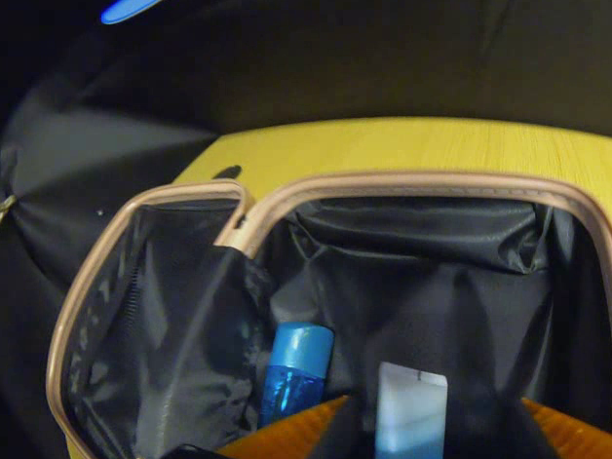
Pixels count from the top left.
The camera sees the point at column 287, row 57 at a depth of twelve inches.
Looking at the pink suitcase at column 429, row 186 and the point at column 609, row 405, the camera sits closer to the point at column 609, row 405.
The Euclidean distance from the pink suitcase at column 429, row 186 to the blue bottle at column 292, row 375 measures six inches.
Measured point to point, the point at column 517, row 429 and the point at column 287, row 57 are sixteen inches apart.
